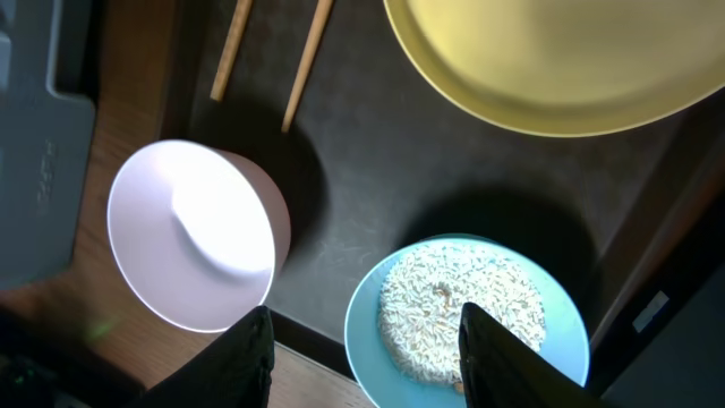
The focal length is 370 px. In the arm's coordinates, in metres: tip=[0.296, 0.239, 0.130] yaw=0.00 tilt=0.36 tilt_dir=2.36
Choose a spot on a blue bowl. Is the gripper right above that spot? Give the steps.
Blue bowl: at (391, 389)
Going straight down, the gripper lands at: (418, 221)
Offset right in the picture ≈ -0.009 m
Offset up in the picture ≈ -0.097 m
Picture right, in the arm's axes = (cos(yaw), sin(yaw)) = (cos(0.00), sin(0.00)) = (1.000, 0.000)
Picture up, in the arm's axes = (-sin(yaw), cos(yaw)) = (0.000, 1.000)
Move = offset right * picture right + offset up * picture up = -0.009 * (1.000, 0.000) + (-0.097) * (0.000, 1.000) = (-0.009, -0.097) m
Goal = tip + move = (0.296, 0.239) + (-0.009, -0.097) = (0.287, 0.142) m
Distance to move = sqrt((-0.009)^2 + (-0.097)^2) = 0.097 m
Lined up (within 0.02 m)? 0.097 >= 0.02, so no
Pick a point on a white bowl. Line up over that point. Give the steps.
White bowl: at (199, 215)
Going straight down, the gripper lands at: (418, 221)
Offset right in the picture ≈ -0.154 m
Offset up in the picture ≈ -0.005 m
Picture right, in the arm's axes = (cos(yaw), sin(yaw)) = (cos(0.00), sin(0.00)) = (1.000, 0.000)
Picture up, in the arm's axes = (-sin(yaw), cos(yaw)) = (0.000, 1.000)
Move = offset right * picture right + offset up * picture up = -0.154 * (1.000, 0.000) + (-0.005) * (0.000, 1.000) = (-0.154, -0.005) m
Goal = tip + move = (0.296, 0.239) + (-0.154, -0.005) = (0.142, 0.234) m
Distance to move = sqrt((-0.154)^2 + (-0.005)^2) = 0.154 m
Lined up already (within 0.02 m)? 0.154 >= 0.02, so no
